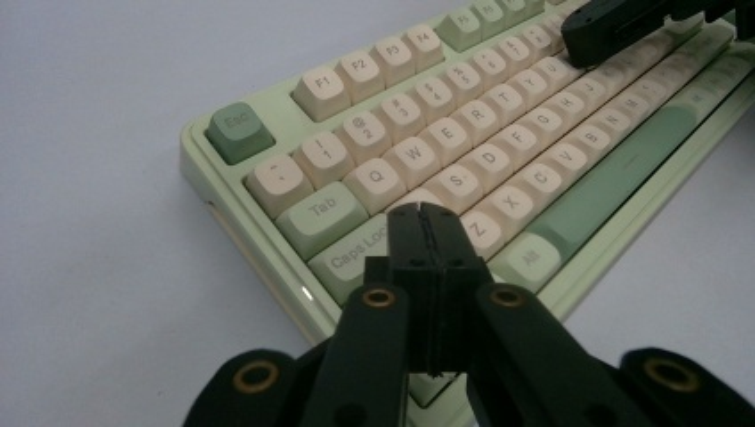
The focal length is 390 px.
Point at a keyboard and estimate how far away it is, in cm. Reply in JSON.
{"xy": [451, 118], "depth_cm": 16.3}
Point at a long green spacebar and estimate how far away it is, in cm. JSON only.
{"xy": [554, 235], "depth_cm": 13.7}
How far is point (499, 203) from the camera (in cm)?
14.0
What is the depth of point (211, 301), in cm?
14.0
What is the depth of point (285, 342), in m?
0.135
